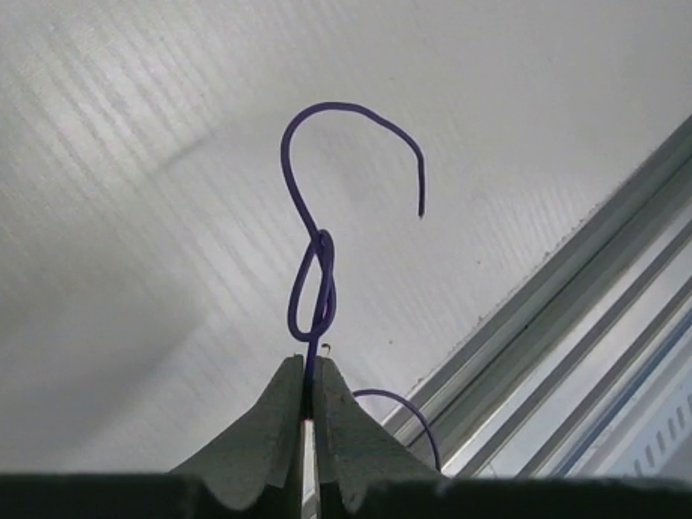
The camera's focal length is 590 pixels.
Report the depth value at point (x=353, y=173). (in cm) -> 19.8 centimeters
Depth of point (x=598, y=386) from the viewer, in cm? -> 29.4 centimeters
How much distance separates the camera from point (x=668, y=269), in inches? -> 12.3 inches
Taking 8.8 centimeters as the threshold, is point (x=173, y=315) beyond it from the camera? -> Yep
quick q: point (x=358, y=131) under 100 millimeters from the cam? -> Nope
